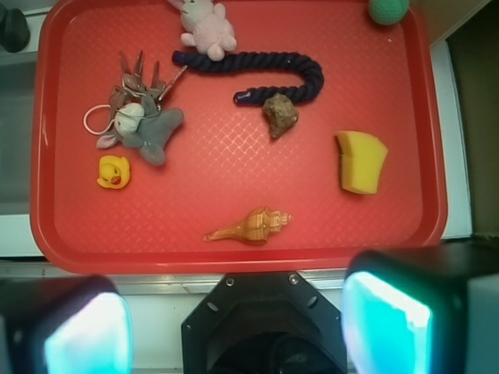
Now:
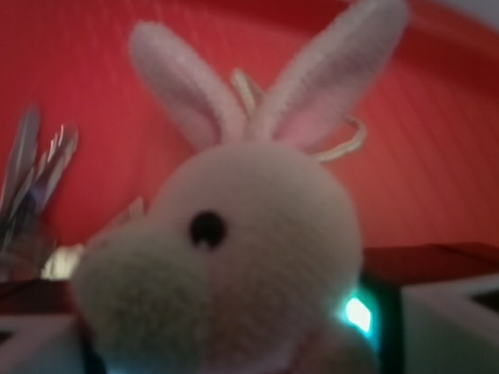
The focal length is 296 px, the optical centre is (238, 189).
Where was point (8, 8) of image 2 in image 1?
[108, 16]
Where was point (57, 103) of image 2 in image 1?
[135, 40]
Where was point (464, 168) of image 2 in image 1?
[274, 26]
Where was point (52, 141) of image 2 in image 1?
[136, 52]
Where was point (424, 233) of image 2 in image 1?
[265, 48]
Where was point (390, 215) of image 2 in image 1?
[251, 45]
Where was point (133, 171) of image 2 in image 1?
[165, 53]
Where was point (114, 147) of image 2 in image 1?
[157, 48]
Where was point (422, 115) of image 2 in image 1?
[254, 13]
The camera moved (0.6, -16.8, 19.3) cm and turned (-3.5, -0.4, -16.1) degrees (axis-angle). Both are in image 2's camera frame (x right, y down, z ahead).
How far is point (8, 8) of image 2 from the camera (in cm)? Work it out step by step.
Same point in image 1: (108, 16)
Lens distortion: too large to triangulate
Estimated depth ~ 9.6 cm
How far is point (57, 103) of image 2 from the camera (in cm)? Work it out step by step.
Same point in image 1: (135, 40)
Lens distortion: too large to triangulate
Estimated depth ~ 9.7 cm
